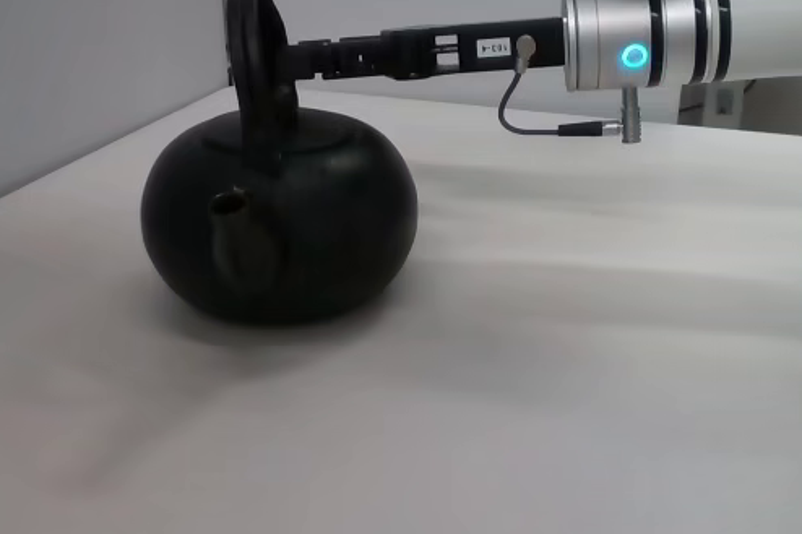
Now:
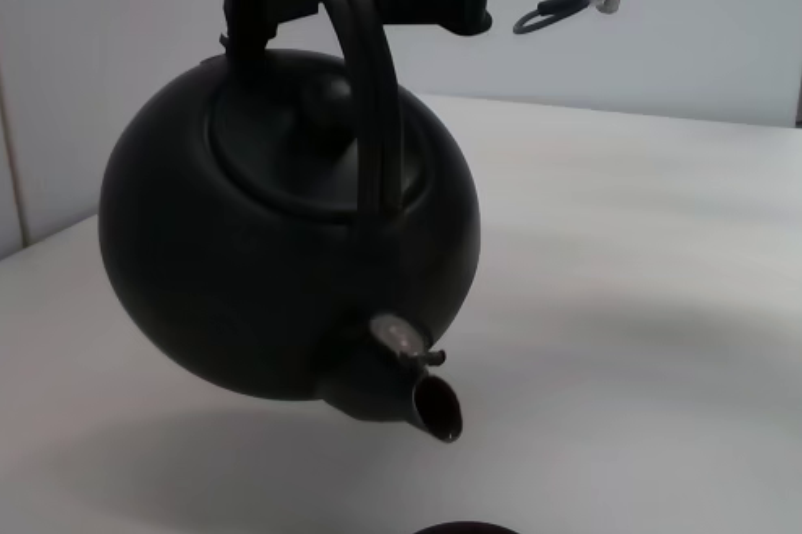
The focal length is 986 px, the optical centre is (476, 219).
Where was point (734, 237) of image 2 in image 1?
[623, 243]
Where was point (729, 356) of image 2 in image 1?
[621, 371]
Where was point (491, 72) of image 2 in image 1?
hidden
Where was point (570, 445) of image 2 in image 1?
[462, 478]
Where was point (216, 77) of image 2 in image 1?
moved
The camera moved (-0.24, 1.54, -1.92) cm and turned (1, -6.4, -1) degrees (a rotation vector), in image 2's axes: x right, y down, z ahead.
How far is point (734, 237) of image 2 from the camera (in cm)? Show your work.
In image 1: (623, 243)
Lens distortion: small
Corrected for the turn = (623, 243) rotated by (-1, 6.4, 1) degrees = (737, 265)
Shift in y = 265 - 237 = 28 px
Pixels from centre = 265 - 219 = 46 px
Depth = (focal length * move down - pixels from centre * move ahead) / shift = (986 * 1.54 - 46 * (-1.92)) / 28 = (1518.44 - (-88.32)) / 28 = 1606.76 / 28 = 57.4 cm
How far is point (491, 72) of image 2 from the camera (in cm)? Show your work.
In image 1: hidden, so can't triangulate
Estimated depth ~ 88.1 cm
